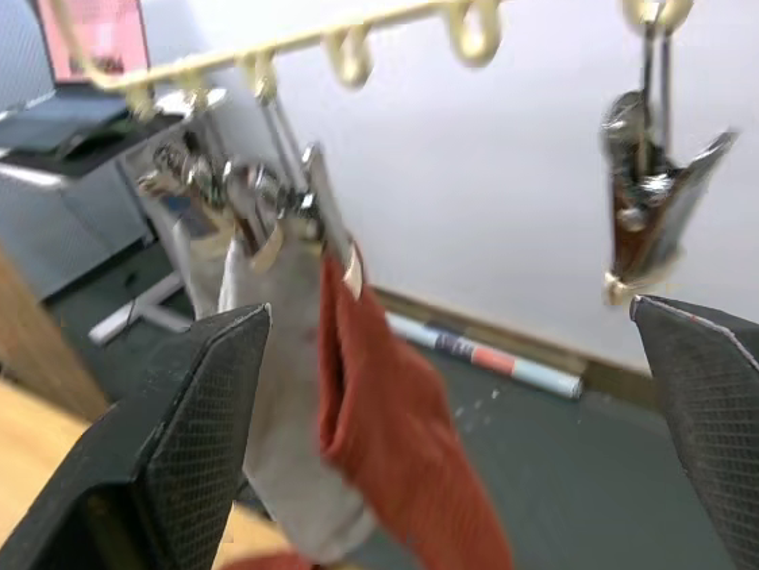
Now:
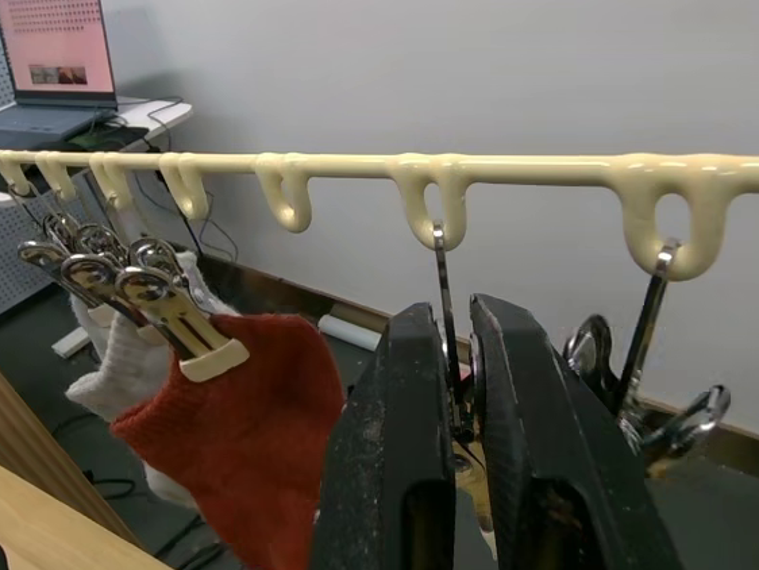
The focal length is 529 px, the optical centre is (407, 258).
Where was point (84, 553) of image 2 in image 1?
hidden
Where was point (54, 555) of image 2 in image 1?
hidden
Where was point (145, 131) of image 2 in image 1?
[181, 117]
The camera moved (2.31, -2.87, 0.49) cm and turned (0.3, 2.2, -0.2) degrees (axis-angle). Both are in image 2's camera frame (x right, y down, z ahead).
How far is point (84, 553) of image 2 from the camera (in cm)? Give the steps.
Match in image 1: hidden, so can't triangulate
Depth ≈ 30.3 cm
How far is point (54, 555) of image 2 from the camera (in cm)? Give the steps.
Match in image 1: hidden, so can't triangulate
Depth ≈ 30.4 cm
